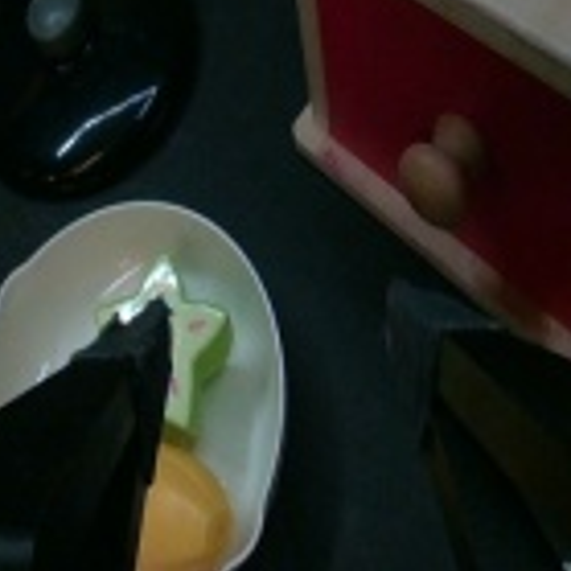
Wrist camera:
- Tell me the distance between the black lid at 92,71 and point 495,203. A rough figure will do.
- ~7 inches
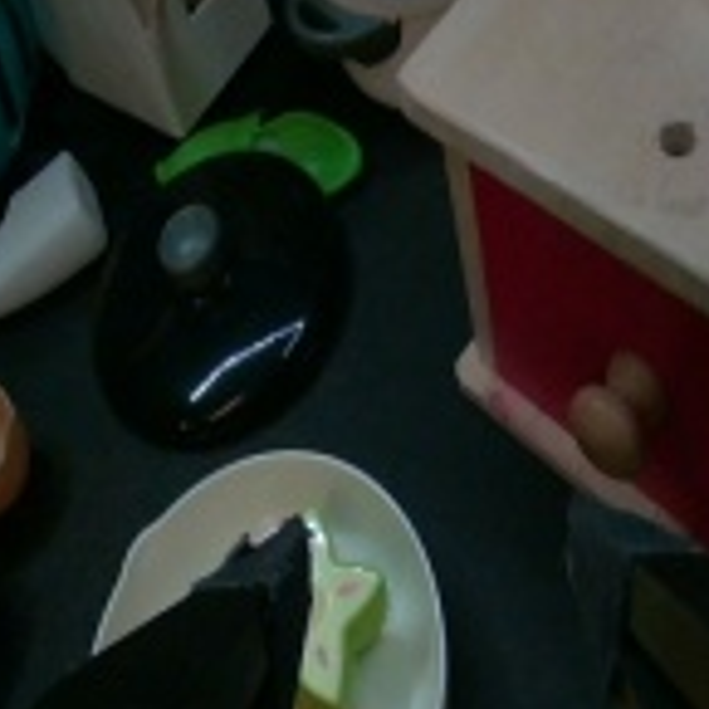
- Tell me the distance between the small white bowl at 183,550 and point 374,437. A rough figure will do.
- ~3 inches
